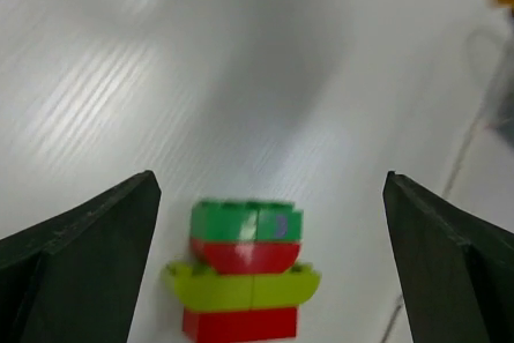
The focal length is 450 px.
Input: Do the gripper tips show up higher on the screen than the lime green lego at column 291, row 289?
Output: yes
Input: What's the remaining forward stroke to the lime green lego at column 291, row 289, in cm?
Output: about 2.1 cm
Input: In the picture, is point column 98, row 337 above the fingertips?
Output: no
